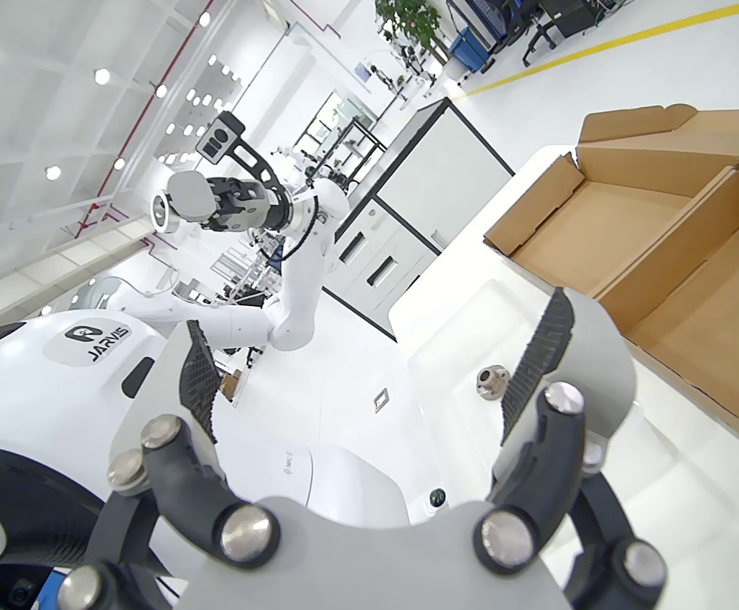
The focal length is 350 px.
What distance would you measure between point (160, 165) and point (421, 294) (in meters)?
6.527

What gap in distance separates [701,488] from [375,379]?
6.854 ft

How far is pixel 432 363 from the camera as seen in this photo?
63.4cm

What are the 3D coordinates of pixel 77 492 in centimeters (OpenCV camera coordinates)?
(-26.1, 16.8, 30.4)

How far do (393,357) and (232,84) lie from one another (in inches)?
218.15

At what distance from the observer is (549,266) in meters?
0.567

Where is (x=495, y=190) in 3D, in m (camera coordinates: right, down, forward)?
(0.415, -0.385, 1.134)

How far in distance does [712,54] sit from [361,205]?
1969 mm

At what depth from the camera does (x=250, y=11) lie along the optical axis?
5.119 m

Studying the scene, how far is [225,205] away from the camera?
41.6 centimetres

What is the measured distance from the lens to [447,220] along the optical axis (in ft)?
3.779

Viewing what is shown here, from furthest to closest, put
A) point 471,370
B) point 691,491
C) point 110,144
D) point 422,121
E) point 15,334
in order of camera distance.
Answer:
point 110,144 → point 422,121 → point 471,370 → point 15,334 → point 691,491

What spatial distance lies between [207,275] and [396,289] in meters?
5.520

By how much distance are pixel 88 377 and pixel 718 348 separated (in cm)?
62.8

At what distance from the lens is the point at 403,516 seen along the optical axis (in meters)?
0.544

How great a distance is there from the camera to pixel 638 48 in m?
2.003

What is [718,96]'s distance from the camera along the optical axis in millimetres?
1292

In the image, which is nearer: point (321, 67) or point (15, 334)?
point (15, 334)

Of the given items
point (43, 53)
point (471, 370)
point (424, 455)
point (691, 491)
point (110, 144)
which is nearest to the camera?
point (691, 491)

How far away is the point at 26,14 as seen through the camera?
2.966m

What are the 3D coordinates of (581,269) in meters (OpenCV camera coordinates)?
(0.318, -0.053, 0.504)

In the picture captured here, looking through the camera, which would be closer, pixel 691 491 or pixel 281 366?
pixel 691 491

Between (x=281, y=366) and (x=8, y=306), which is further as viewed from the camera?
(x=8, y=306)
